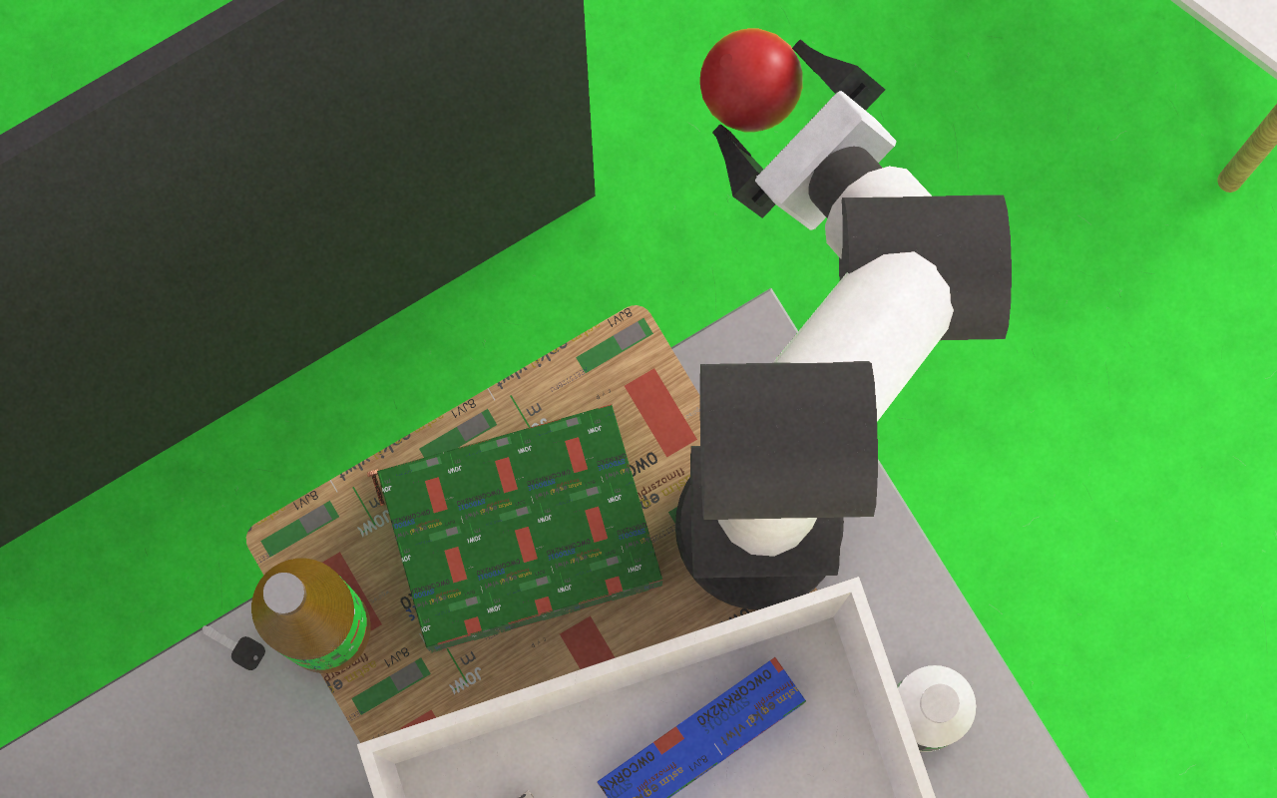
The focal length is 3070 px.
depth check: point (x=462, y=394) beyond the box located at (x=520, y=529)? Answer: yes
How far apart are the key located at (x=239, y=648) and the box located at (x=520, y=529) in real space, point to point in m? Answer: approx. 0.26 m
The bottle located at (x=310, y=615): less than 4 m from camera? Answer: yes
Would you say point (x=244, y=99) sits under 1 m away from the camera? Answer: no
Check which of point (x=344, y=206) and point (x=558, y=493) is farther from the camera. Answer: point (x=344, y=206)
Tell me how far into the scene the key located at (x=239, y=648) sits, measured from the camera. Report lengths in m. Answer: approx. 2.54 m
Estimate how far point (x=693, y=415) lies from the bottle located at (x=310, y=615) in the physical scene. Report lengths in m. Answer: approx. 0.42 m
